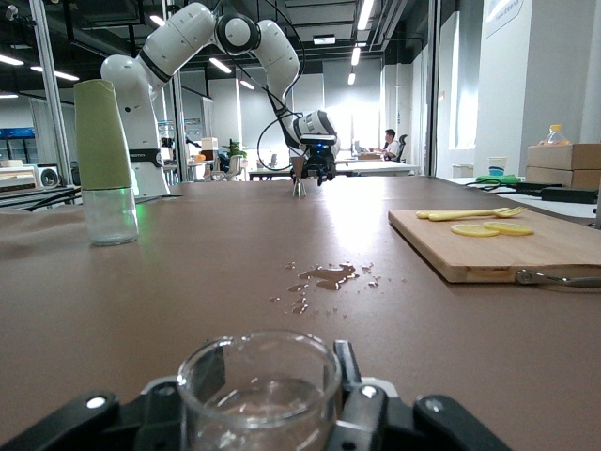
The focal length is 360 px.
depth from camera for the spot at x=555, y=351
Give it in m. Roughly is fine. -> about 0.22 m
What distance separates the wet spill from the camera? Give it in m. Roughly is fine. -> about 0.37 m
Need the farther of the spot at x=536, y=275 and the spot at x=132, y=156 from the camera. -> the spot at x=132, y=156
